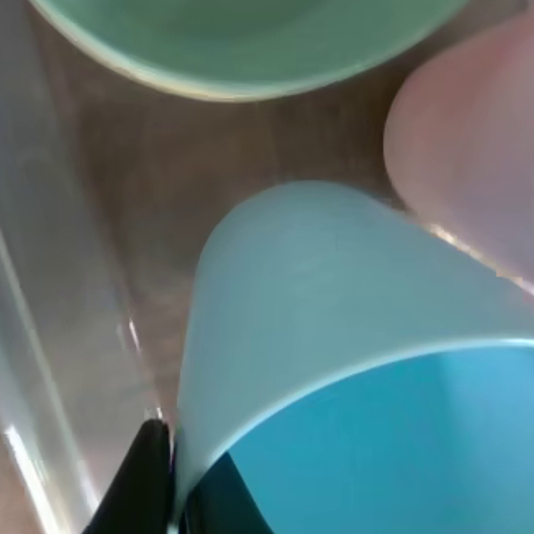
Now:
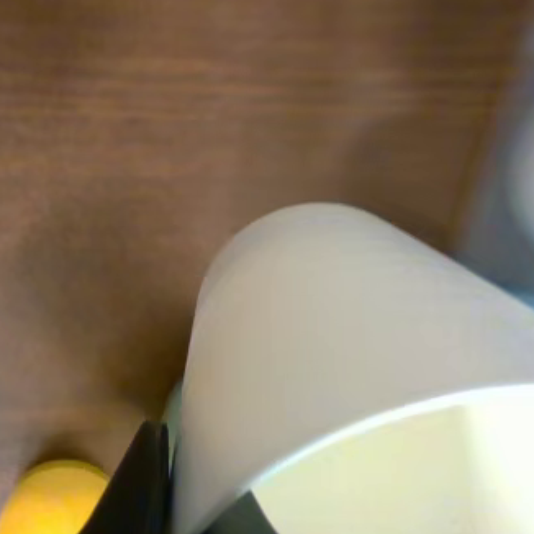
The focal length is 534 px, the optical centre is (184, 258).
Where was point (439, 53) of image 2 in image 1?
out of view
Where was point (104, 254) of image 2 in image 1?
out of view
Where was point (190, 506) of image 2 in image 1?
on the gripper
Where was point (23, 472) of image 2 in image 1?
out of view
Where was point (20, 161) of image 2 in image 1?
out of view
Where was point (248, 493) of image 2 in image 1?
on the gripper
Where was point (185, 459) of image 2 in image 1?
on the gripper
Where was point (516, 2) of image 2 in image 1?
out of view
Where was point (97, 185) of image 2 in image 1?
out of view
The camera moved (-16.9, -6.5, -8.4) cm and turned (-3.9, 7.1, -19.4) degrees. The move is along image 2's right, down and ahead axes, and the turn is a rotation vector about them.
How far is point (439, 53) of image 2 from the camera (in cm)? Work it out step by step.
Match in image 1: out of view, so can't triangulate
Estimated depth ~ 22.3 cm
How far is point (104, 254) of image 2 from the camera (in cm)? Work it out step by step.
Match in image 1: out of view, so can't triangulate
Estimated depth ~ 23.8 cm
